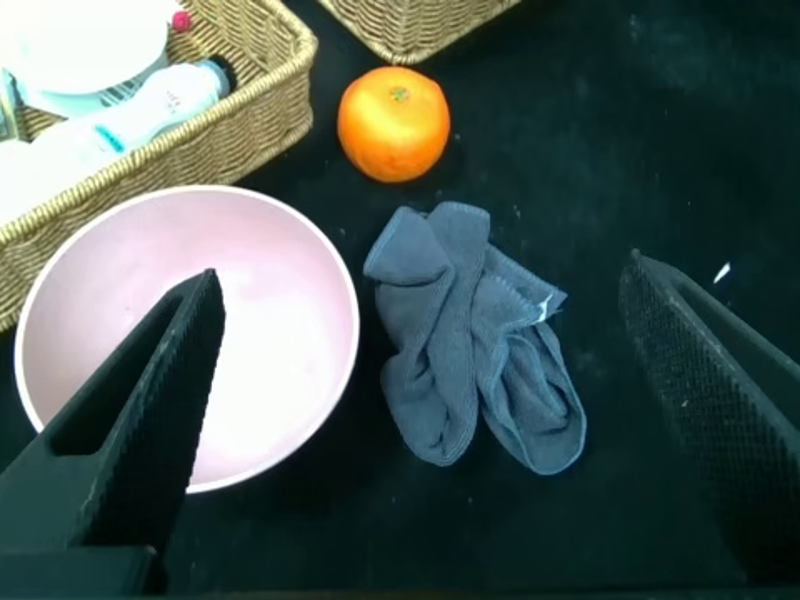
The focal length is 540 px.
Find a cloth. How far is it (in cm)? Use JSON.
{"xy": [480, 360], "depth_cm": 26.4}
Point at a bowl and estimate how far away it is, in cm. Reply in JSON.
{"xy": [264, 334], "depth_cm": 30.4}
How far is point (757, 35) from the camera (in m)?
0.48
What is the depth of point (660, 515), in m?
0.29
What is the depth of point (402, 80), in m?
0.34
